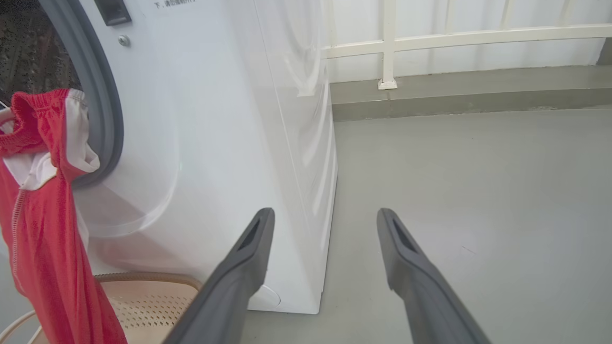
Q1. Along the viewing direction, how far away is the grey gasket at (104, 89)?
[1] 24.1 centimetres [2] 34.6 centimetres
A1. 1

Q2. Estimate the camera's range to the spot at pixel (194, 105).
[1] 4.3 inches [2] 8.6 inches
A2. 2

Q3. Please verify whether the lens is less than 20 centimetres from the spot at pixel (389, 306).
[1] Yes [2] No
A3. 2

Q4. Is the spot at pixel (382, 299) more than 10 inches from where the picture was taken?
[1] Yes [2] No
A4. 1

